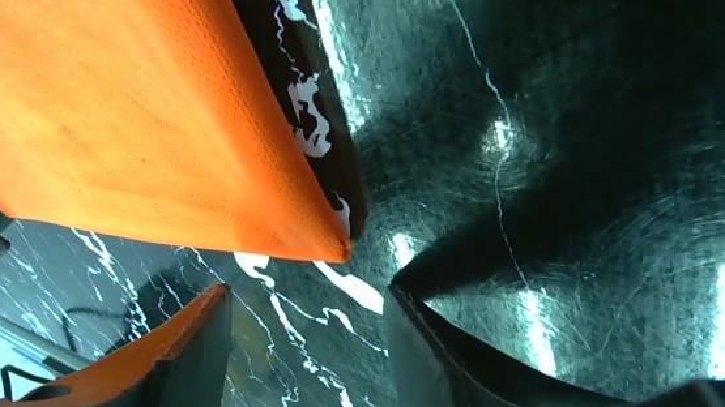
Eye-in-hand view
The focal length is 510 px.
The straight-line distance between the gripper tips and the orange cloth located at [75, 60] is 9.3 centimeters.
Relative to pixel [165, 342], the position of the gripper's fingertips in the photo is higher.
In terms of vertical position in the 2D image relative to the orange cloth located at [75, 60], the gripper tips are further down.
